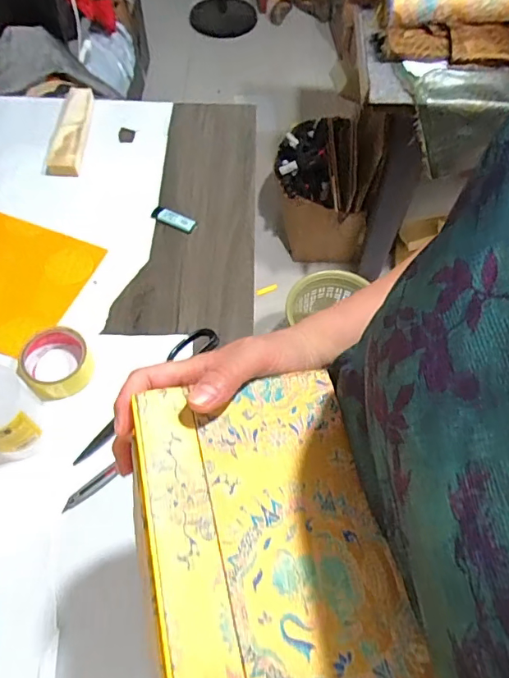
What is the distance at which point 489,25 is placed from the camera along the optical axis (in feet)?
3.609

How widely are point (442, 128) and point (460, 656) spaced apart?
42.50 inches

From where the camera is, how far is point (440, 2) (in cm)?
108.8

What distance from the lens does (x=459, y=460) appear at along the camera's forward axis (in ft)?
0.537

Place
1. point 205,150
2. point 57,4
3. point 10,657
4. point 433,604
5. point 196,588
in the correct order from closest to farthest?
1. point 433,604
2. point 196,588
3. point 10,657
4. point 205,150
5. point 57,4

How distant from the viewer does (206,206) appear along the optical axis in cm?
83.2

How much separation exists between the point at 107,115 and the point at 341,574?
38.90 inches

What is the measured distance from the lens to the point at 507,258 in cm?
16.6

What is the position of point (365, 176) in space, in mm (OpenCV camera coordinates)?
(313, -459, 1364)

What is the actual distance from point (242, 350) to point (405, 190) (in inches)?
48.80

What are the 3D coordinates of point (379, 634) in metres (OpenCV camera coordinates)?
(0.061, 0.145, 0.238)

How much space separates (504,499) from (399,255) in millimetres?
1529

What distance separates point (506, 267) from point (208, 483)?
180mm

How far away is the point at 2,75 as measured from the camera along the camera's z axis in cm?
118.7

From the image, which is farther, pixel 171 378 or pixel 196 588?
pixel 171 378

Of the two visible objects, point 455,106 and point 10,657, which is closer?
point 10,657

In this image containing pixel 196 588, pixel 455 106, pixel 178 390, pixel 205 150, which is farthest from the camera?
pixel 455 106

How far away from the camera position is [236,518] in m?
0.256

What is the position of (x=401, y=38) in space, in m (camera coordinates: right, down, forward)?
(0.320, -0.653, 1.051)

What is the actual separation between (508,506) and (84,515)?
532 millimetres

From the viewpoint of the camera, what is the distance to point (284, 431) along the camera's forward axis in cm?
28.8

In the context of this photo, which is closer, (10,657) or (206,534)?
(206,534)

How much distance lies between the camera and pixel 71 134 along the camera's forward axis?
87.3cm
